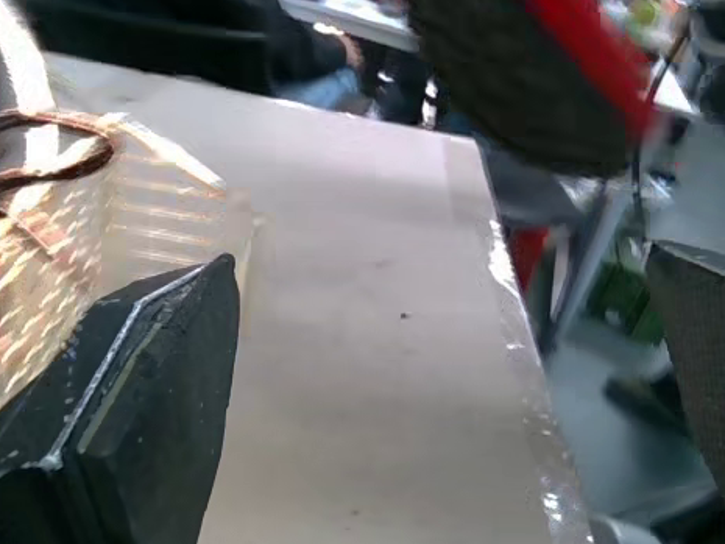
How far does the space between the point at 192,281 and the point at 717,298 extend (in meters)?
0.070

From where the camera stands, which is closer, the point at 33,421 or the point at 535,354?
the point at 33,421

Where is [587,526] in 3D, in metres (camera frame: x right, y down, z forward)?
(0.108, 0.122, 0.297)

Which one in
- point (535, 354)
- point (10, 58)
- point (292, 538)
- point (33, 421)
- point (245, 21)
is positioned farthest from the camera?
point (245, 21)

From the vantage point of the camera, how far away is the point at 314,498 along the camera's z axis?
0.906ft

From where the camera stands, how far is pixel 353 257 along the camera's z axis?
0.446 metres

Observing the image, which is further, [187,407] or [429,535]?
[429,535]

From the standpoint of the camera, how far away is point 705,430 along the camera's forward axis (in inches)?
3.28

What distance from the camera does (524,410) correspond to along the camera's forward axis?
352 mm

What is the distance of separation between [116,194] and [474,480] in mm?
215

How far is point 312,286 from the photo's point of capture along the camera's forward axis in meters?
0.406

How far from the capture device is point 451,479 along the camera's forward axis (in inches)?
11.84

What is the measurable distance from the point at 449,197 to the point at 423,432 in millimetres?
289

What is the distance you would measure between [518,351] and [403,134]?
355 millimetres

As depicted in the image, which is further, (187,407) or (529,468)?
(529,468)

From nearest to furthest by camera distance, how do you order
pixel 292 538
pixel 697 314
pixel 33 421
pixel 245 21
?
pixel 33 421
pixel 697 314
pixel 292 538
pixel 245 21

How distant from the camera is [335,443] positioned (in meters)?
0.303

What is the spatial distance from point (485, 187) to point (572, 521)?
0.361 metres

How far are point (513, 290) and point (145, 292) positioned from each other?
401 mm

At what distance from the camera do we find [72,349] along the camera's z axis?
67 millimetres

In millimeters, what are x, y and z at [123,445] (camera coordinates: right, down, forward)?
(-23, 16, 60)

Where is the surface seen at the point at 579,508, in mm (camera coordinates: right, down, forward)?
(106, 116, 303)

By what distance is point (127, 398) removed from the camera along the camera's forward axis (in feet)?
0.206
